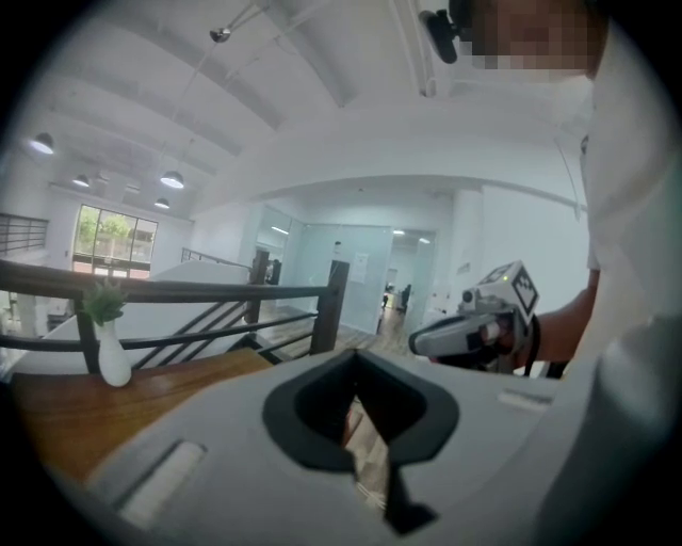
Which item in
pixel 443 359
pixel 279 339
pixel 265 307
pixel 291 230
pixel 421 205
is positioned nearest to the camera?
pixel 443 359

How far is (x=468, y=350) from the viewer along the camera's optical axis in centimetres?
14.2

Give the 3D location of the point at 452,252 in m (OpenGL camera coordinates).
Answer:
(1.944, 0.363, -2.789)

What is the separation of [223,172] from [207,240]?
6.841 feet

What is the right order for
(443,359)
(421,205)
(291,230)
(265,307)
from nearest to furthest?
(443,359) < (421,205) < (265,307) < (291,230)

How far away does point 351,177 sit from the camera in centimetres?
165.4

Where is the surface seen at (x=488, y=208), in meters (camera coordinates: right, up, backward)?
(1.207, 0.551, -1.106)

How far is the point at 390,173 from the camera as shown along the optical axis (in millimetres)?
1465

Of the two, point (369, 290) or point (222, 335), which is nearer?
point (222, 335)

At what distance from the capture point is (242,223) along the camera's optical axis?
2988mm

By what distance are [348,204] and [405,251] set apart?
2.01 meters

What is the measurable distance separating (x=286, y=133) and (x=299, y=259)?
3209mm

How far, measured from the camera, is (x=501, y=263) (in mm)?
1039

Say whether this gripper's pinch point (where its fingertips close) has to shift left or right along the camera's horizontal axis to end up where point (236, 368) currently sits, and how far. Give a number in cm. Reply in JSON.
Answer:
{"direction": "left", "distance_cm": 46.0}

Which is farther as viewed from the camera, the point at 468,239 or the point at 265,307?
the point at 265,307

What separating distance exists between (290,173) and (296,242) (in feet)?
8.71

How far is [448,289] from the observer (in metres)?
2.39

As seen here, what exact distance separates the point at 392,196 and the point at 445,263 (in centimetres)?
204.4

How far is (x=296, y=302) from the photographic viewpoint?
14.230ft

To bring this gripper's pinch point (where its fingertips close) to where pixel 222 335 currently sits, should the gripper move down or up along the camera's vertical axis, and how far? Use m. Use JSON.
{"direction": "down", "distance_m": 0.260}

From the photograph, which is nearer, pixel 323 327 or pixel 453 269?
pixel 323 327

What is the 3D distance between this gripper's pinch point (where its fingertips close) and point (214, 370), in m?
0.69

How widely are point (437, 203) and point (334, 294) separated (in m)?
3.26

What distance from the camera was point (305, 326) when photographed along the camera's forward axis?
129.52 inches

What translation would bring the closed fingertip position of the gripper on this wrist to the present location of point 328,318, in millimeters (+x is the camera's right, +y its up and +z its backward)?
(-245, -452, -1558)

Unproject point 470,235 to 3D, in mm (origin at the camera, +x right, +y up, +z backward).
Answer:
(1364, 412, -1574)

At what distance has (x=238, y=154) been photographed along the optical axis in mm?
3123
